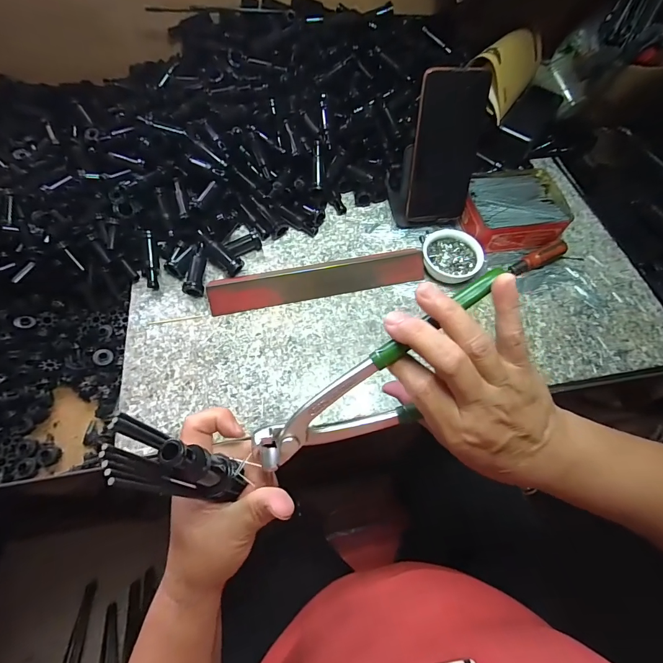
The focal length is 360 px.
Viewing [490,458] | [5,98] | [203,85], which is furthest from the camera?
[5,98]

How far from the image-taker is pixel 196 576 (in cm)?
24.1

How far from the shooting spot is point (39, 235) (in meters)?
0.414

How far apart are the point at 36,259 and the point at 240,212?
0.769 ft

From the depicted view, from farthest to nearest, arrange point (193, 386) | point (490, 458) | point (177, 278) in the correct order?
point (177, 278), point (193, 386), point (490, 458)

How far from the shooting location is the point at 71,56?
0.562 metres

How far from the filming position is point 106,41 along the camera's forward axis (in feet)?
1.814

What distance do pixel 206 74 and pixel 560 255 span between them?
0.547 meters

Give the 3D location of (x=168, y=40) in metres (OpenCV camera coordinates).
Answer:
(-0.254, -0.455, 0.543)

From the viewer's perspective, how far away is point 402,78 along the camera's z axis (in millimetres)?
517

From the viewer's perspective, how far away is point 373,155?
0.513m

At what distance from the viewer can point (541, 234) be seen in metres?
0.461

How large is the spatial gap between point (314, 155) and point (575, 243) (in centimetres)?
38.0

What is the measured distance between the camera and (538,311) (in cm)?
44.4

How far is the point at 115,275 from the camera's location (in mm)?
442

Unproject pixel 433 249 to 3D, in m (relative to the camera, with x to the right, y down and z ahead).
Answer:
(0.132, -0.108, 0.465)

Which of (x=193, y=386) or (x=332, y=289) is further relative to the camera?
(x=332, y=289)

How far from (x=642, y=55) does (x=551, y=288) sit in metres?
0.429

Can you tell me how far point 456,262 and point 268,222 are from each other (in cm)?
24.8

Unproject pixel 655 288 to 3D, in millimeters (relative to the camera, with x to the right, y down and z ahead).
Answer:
(420, -58, 465)

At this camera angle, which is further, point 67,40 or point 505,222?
point 67,40

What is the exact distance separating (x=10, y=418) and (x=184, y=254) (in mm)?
245

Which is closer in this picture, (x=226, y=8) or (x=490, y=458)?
(x=490, y=458)
